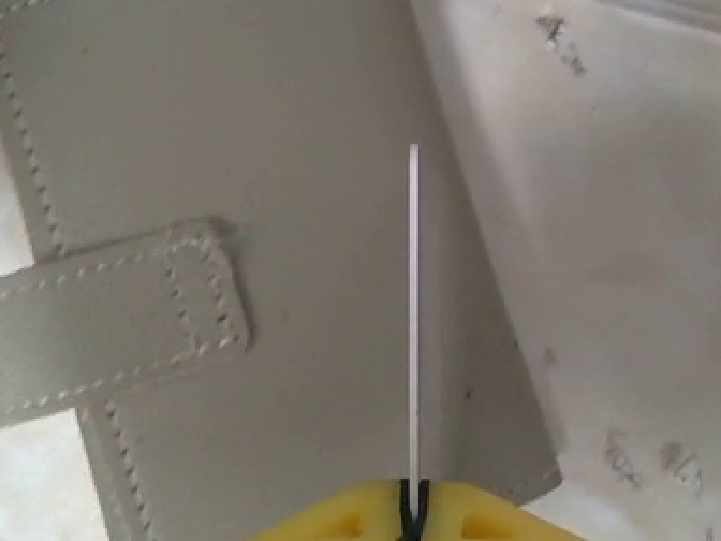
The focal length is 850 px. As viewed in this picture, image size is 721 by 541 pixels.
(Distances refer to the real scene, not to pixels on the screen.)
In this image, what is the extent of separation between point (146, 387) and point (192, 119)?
0.139ft

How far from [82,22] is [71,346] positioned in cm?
5.1

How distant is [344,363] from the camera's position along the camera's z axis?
0.132 m

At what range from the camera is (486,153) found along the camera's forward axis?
15.8 centimetres

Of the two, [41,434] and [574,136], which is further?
[41,434]

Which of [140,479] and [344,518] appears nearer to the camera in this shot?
[344,518]

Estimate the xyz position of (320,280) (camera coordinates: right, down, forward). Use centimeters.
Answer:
(-0.6, 0.1, 13.3)

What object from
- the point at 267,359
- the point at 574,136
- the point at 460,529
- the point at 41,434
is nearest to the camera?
the point at 460,529

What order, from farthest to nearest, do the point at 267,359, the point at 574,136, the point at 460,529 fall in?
the point at 574,136
the point at 267,359
the point at 460,529

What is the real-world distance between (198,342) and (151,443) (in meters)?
0.017

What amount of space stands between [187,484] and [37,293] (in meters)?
0.037

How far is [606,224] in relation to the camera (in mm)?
155

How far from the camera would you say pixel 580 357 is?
0.157 metres

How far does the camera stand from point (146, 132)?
13.4 cm

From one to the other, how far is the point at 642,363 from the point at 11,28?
123 mm

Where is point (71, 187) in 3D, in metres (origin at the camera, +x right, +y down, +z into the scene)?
(-0.045, -0.013, 0.133)

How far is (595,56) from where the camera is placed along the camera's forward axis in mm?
153

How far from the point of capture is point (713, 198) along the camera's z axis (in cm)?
15.1

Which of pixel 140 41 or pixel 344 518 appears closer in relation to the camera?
pixel 344 518

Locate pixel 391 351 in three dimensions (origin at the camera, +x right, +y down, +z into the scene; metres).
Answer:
(0.005, 0.012, 0.130)

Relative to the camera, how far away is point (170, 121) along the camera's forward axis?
0.135m

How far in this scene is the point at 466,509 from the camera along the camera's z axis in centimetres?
8.4

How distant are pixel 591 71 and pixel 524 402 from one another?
0.063m
